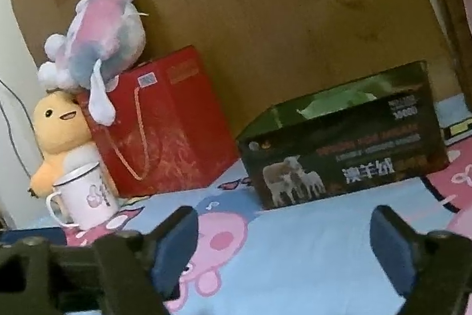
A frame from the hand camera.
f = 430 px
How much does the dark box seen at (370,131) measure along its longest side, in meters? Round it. 0.20m, roughly.
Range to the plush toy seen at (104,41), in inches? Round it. That's 23in.
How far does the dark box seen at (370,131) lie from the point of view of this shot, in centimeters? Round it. 39cm.
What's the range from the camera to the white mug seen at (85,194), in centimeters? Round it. It's 59cm away.
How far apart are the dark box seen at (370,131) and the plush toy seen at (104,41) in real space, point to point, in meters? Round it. It comes to 0.41m.
